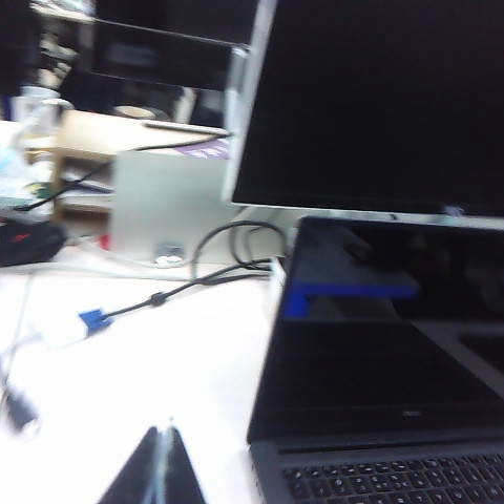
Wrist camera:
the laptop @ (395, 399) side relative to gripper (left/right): right
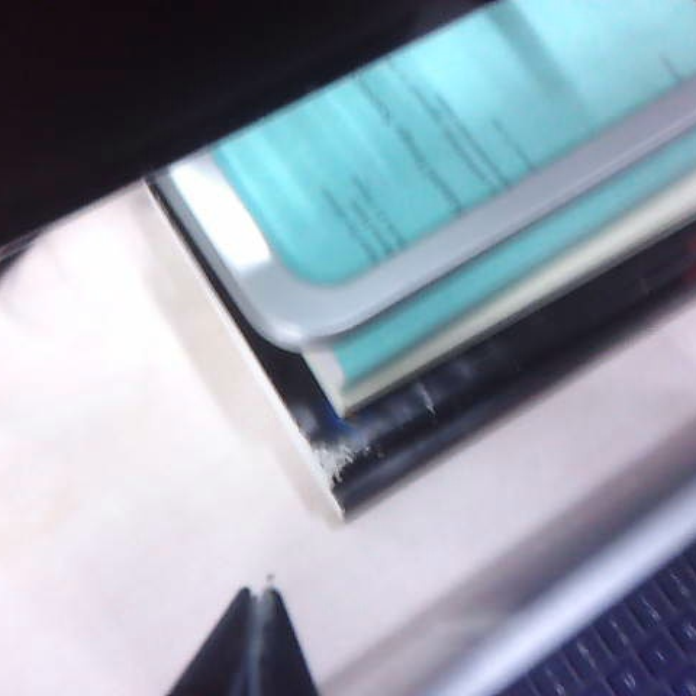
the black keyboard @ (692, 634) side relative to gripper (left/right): right
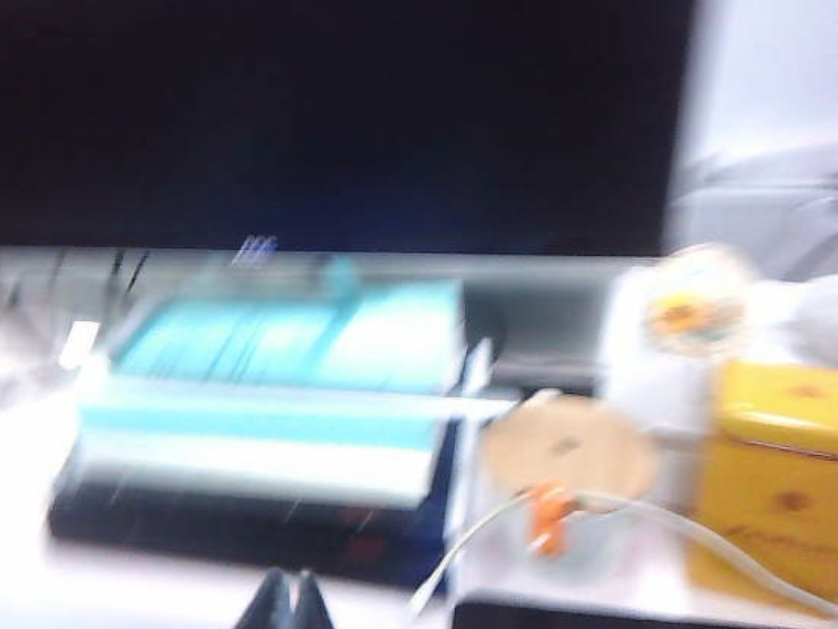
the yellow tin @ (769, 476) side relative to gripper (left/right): right
